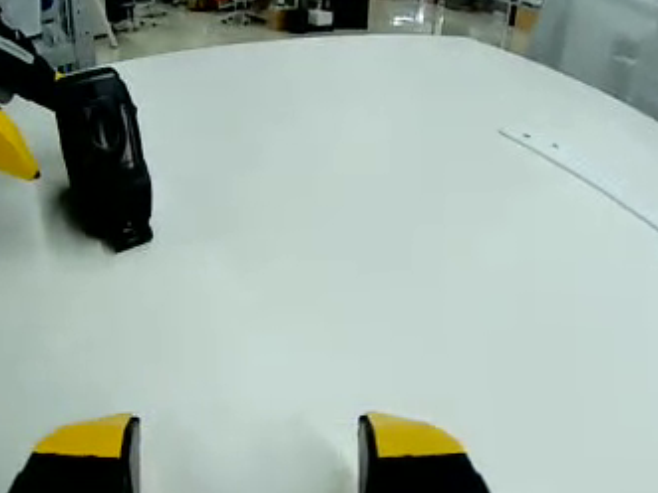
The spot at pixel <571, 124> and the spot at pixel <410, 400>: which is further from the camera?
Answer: spot at pixel <571, 124>
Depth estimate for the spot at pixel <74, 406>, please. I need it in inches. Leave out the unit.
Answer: 5.4
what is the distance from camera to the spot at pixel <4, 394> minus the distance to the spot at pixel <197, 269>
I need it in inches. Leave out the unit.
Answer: -3.1
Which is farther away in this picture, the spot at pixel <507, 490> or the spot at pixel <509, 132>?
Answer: spot at pixel <509, 132>
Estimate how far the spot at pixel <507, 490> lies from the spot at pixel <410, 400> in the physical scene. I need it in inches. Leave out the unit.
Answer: 2.3
